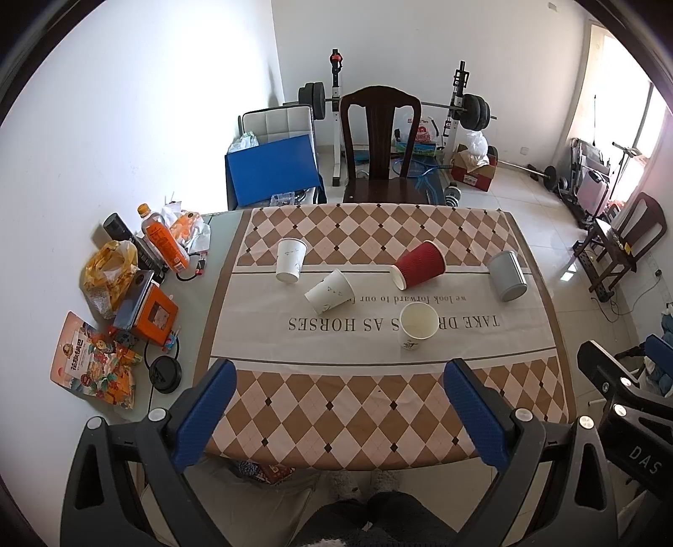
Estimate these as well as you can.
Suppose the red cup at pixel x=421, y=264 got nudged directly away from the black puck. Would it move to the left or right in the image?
Right
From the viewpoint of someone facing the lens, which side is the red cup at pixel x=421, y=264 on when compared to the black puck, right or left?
Left
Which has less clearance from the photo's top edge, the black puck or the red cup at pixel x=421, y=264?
The red cup
